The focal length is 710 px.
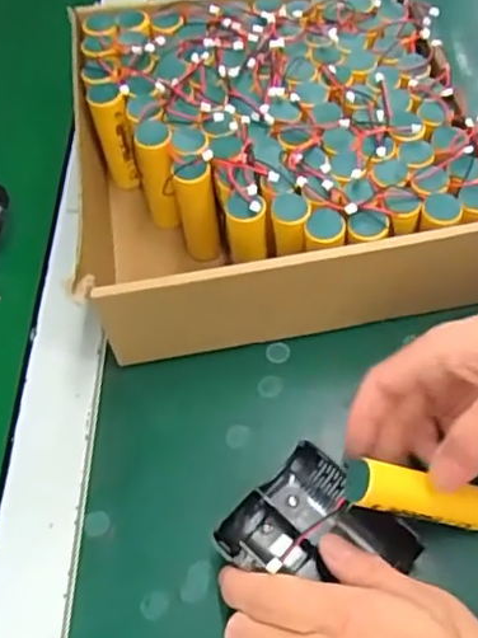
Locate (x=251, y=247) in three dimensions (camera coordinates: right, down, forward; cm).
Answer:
(0.8, -3.9, 39.2)

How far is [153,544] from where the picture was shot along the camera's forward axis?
0.36m

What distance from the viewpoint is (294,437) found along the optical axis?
1.282ft

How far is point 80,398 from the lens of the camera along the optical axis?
40.5cm

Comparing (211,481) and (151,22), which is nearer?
(211,481)

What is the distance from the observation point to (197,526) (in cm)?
36.2

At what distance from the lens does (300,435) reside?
0.39 meters

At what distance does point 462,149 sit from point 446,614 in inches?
9.65

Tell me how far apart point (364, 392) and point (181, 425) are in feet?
0.35

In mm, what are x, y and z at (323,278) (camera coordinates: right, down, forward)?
(46, -21, 370)

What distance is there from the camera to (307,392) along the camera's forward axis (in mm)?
400

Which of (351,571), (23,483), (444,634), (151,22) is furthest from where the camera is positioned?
(151,22)

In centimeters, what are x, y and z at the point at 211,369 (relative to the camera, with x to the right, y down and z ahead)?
(-1.4, 3.0, 41.3)

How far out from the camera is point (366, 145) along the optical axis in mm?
397

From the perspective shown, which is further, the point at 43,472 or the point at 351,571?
the point at 43,472

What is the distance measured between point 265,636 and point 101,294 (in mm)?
176

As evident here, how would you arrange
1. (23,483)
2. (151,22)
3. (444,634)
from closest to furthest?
(444,634), (23,483), (151,22)

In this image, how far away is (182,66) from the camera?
455mm

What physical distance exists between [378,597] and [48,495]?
0.18 metres

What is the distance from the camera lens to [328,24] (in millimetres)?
461

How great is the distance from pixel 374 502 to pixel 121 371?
16.9 cm

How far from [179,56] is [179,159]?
96mm

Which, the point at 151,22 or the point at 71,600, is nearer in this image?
the point at 71,600
